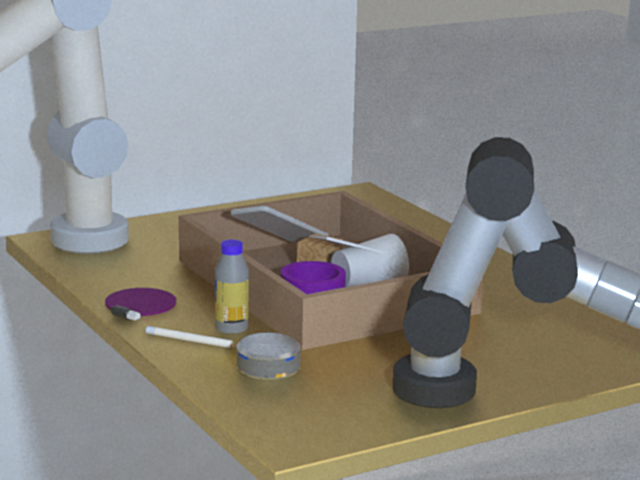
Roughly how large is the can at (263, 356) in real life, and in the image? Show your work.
Real size ≈ 8.4 cm
Edges: (236, 356), (300, 356)
Apparent size = 300 − 236 = 64 px
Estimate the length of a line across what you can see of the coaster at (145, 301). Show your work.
Real size ≈ 10.3 cm
Edges: (105, 301), (176, 301)
Apparent size = 176 − 105 = 71 px
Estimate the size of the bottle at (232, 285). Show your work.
Real size ≈ 13.1 cm
Edges: (232, 240), (232, 332)
Apparent size = 332 − 240 = 92 px
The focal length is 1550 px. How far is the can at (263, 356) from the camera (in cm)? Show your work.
Depth = focal length × real size / apparent size = 1550 × 8.4 / 64 = 203.4 cm
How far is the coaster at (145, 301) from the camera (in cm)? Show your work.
Depth = focal length × real size / apparent size = 1550 × 10.3 / 71 = 224.9 cm
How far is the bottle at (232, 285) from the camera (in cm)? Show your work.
Depth = focal length × real size / apparent size = 1550 × 13.1 / 92 = 220.7 cm
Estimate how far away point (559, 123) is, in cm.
602.9
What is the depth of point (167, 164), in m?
2.748
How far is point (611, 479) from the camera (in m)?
3.260
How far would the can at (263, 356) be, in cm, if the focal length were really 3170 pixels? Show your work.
Depth = focal length × real size / apparent size = 3170 × 8.4 / 64 = 416.1 cm
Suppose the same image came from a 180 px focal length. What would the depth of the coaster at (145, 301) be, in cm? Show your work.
Depth = focal length × real size / apparent size = 180 × 10.3 / 71 = 26.1 cm
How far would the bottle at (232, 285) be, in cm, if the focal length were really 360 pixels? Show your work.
Depth = focal length × real size / apparent size = 360 × 13.1 / 92 = 51.3 cm
